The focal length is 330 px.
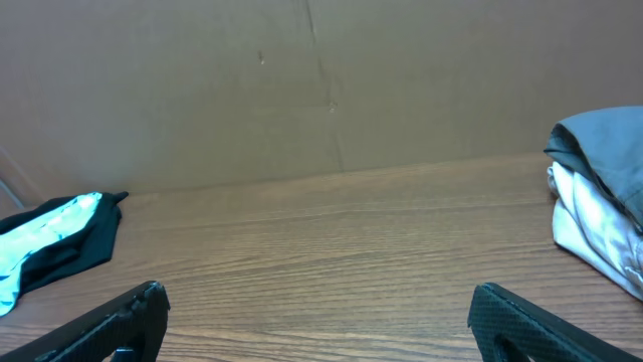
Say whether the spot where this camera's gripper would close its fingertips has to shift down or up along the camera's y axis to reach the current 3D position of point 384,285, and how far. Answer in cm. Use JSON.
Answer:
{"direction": "down", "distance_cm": 8.0}

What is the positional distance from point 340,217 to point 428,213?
0.13m

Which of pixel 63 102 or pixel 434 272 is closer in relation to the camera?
pixel 434 272

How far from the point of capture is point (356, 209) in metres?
0.51

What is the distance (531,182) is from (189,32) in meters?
0.60

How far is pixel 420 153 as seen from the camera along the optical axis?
600 millimetres

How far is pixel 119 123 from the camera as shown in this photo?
684 millimetres

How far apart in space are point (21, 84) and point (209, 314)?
26.85 inches

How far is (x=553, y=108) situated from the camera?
0.52 meters

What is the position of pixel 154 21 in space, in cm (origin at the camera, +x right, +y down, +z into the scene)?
(-28.5, -27.4, 56.0)

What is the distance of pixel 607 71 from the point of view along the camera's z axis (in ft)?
1.59

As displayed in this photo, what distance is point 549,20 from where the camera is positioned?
0.47 meters

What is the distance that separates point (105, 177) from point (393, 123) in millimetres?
676

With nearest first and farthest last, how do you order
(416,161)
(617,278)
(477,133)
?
(617,278)
(477,133)
(416,161)

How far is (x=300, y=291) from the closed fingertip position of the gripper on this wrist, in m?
0.29

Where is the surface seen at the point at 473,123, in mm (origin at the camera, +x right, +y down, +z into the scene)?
(266, -97, 557)

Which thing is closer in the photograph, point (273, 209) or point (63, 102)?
point (273, 209)

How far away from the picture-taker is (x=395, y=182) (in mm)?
564

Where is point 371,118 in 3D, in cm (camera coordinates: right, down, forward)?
(9.4, -11.1, 58.6)

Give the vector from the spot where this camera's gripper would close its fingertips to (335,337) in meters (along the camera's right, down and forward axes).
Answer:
(0.016, 0.114, 0.213)

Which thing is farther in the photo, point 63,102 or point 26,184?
point 26,184

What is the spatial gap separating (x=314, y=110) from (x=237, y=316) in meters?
0.38

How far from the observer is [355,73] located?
55.4 centimetres

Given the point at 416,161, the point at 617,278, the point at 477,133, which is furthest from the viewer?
the point at 416,161

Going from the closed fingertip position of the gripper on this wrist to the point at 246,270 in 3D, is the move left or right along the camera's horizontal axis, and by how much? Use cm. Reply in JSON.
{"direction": "left", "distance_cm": 9.4}

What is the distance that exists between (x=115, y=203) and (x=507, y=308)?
838 millimetres

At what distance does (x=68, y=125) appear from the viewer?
2.328 ft
